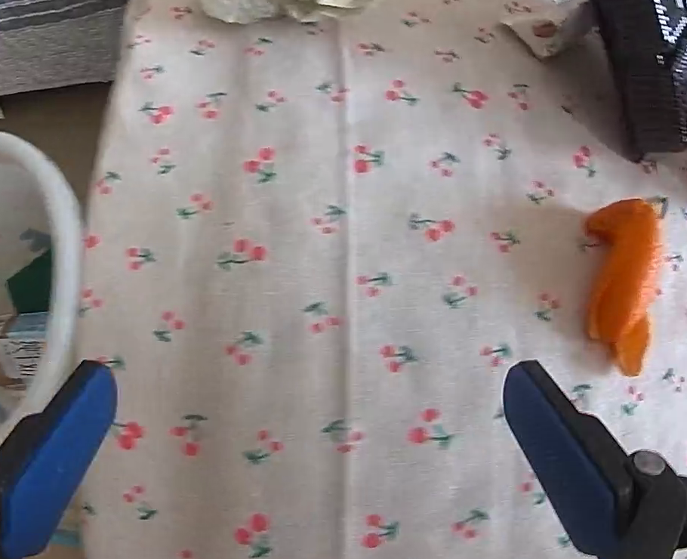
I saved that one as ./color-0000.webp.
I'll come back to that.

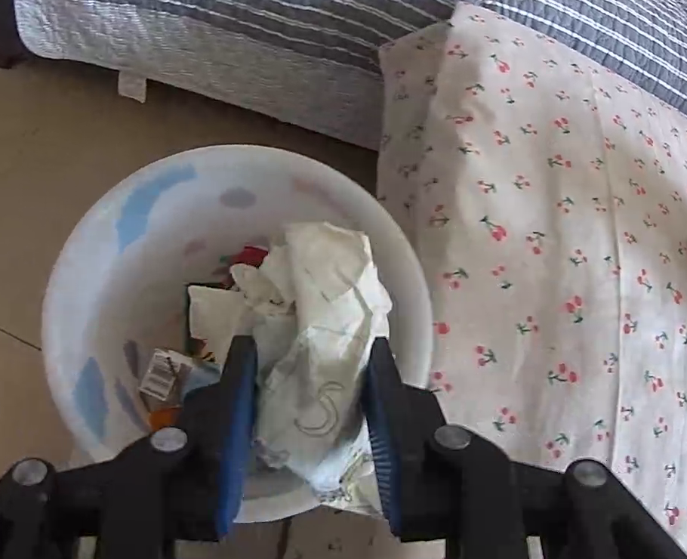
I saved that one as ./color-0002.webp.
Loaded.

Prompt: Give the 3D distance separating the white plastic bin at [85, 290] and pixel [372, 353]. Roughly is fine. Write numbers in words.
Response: Seventeen centimetres

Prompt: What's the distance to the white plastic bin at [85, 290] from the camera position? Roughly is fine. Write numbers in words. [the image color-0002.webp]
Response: Twenty-one centimetres

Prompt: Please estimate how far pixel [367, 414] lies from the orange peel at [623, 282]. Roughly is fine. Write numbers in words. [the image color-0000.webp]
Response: Twelve centimetres

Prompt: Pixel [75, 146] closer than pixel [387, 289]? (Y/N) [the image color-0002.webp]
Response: N

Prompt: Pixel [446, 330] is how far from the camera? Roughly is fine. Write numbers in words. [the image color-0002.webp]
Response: Twenty-three centimetres

